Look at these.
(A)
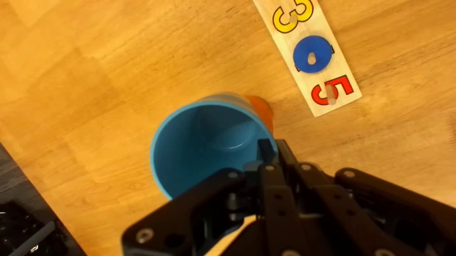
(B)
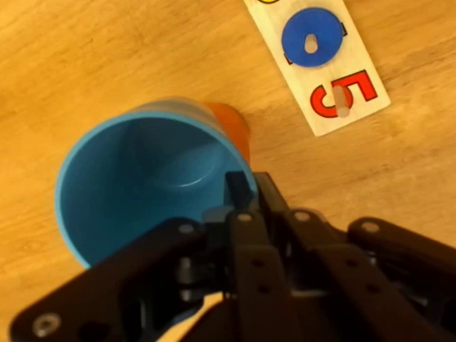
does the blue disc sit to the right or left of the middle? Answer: right
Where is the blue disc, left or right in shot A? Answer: right
